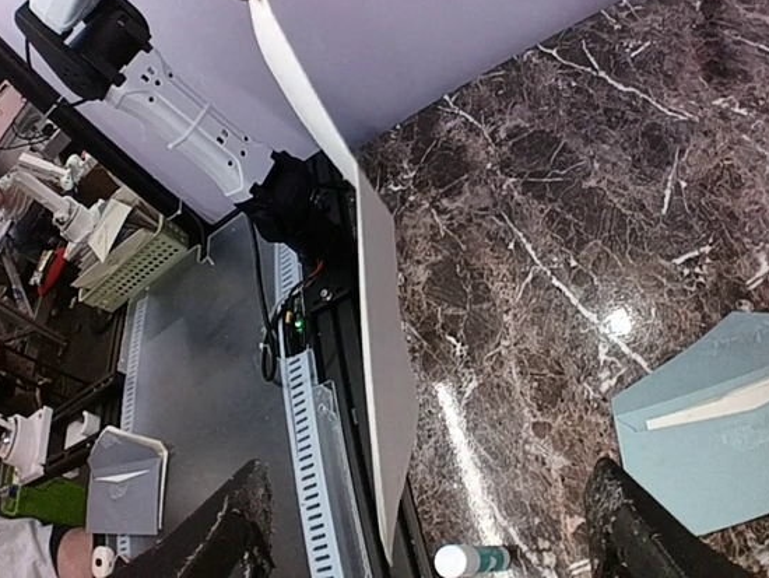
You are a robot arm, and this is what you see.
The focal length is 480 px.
The along-axis distance from the fingertips to the pale teal envelope near (724,472) works out to 0.116 meters.
Relative to where the jaws point in the wrist view, the pale teal envelope near (724,472) is 0.183 meters down.
